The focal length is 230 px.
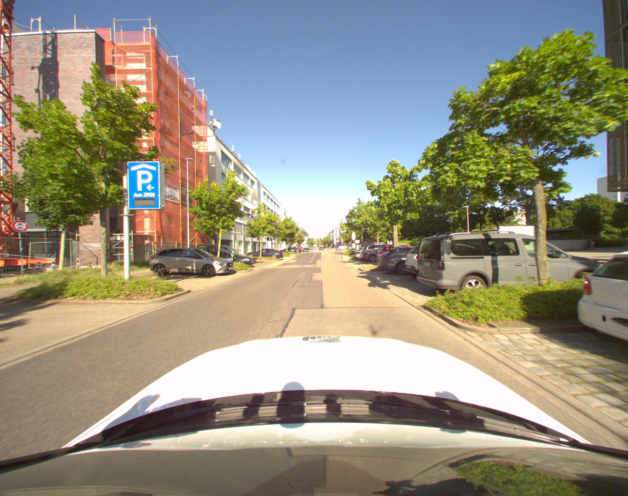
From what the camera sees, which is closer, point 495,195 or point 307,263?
point 495,195

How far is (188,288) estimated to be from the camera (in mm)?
8591

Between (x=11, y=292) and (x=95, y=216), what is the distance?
16.0 ft

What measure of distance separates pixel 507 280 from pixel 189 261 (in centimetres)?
1347

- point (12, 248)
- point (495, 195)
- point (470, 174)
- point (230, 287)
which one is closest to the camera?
point (470, 174)

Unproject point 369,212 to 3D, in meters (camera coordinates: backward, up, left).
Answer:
(-27.98, 3.98, -6.10)

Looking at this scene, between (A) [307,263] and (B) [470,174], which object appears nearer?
(B) [470,174]

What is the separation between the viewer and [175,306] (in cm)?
635

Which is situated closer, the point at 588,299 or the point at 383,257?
the point at 588,299

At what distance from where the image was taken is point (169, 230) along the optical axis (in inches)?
876

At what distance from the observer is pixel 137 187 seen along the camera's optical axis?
7.57 metres

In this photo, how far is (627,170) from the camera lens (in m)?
16.7

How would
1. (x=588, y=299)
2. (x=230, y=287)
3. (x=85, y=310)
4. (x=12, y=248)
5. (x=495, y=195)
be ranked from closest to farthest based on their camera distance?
1. (x=588, y=299)
2. (x=85, y=310)
3. (x=495, y=195)
4. (x=230, y=287)
5. (x=12, y=248)

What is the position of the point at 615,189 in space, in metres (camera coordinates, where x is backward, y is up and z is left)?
(-17.51, 4.19, -22.17)

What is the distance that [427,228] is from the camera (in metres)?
41.7

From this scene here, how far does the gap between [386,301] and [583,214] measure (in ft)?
118

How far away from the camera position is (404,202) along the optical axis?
46.3ft

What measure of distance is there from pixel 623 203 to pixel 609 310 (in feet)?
149

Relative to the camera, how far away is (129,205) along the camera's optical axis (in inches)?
297

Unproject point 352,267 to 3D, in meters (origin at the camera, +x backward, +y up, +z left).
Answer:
(-17.75, -1.53, -2.54)

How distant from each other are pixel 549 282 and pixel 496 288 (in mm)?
1114

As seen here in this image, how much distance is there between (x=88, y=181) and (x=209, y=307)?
495 cm

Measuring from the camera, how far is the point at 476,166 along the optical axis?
14.7ft
